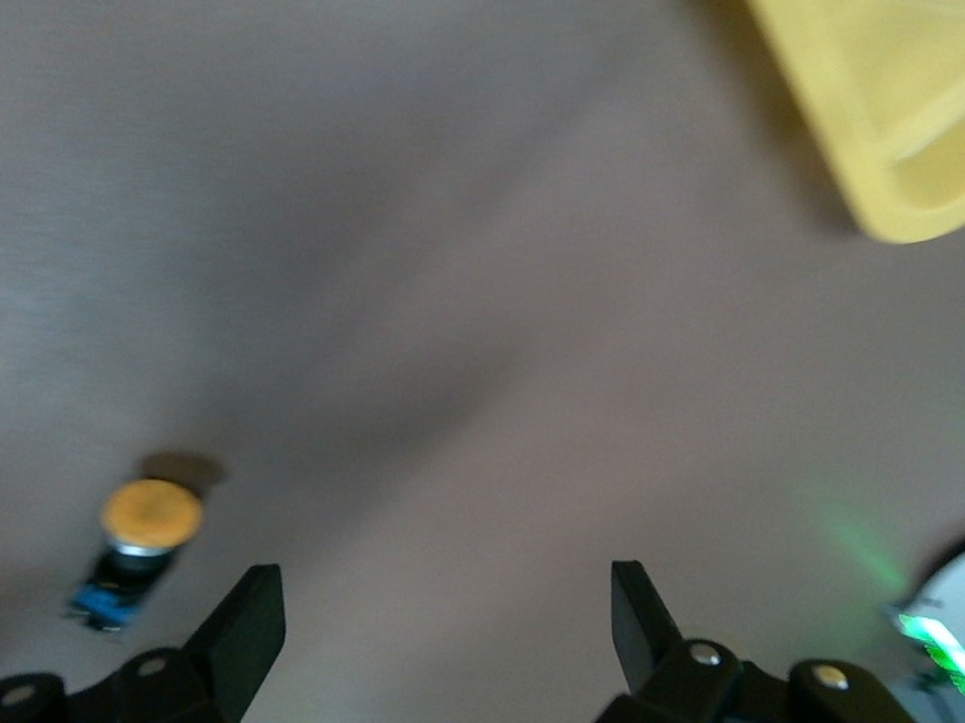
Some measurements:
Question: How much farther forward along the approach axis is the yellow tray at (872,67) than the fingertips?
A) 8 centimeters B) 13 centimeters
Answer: A) 8 centimeters

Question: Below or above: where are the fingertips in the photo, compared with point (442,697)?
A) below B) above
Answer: B) above

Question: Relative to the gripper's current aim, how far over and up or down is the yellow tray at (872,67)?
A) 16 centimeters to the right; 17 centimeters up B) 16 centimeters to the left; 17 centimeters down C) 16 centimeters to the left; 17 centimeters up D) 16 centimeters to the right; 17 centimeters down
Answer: A) 16 centimeters to the right; 17 centimeters up

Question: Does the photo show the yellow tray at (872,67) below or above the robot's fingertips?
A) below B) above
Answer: B) above

